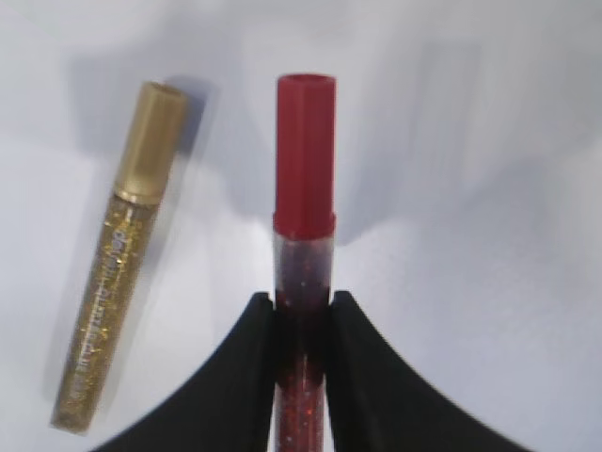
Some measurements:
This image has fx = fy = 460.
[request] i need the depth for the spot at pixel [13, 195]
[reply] approximately 14.4 cm
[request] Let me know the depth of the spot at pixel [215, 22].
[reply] approximately 12.3 cm
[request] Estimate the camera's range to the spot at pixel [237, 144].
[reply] approximately 13.7 cm
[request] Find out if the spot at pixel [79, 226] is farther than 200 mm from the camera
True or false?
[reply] false
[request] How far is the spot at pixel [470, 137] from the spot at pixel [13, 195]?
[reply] approximately 13.9 cm
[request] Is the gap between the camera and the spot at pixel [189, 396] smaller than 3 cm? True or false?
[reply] false
